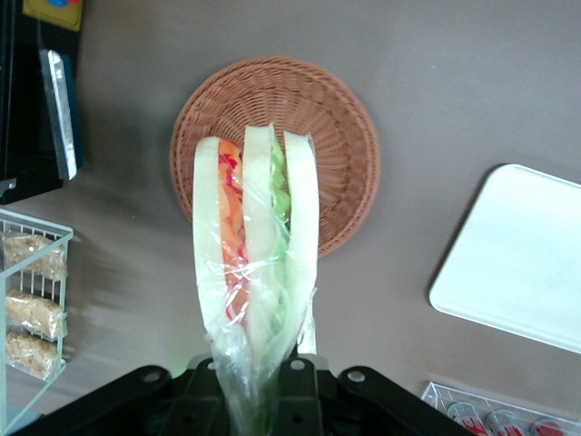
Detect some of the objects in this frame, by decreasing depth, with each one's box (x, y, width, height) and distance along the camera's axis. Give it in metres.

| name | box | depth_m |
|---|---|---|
| red silver can | [447, 401, 42, 35] | 0.653 |
| wrapped rice snack | [5, 331, 55, 50] | 0.612 |
| white wire rack | [0, 209, 74, 226] | 0.611 |
| wrapped rice snack | [5, 291, 62, 50] | 0.595 |
| white tray | [429, 164, 152, 189] | 0.568 |
| wrapped rice snack | [3, 232, 64, 49] | 0.551 |
| brown wicker basket | [170, 56, 210, 201] | 0.500 |

